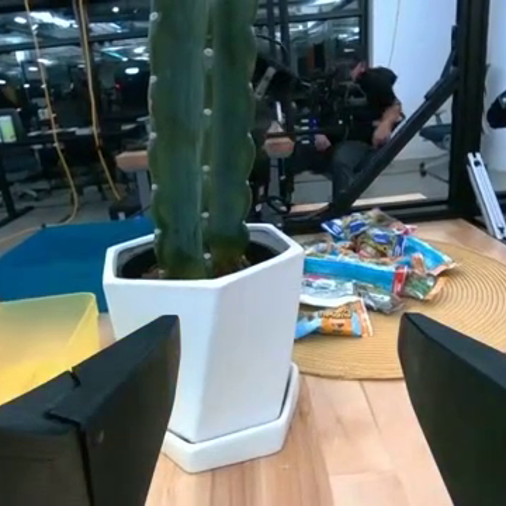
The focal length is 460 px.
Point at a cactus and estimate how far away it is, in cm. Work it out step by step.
Pixel: (182, 201)
Opposite edges: (150, 139), (199, 139)
Apparent span = 199 - 150 = 49 px
Physical span ~ 3.0 cm
Distance from the camera = focal length * physical span / apparent span = 460 * 3.0 / 49 = 28.2 cm
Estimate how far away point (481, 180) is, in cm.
72.5
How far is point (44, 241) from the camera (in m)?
0.693
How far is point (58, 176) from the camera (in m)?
4.707
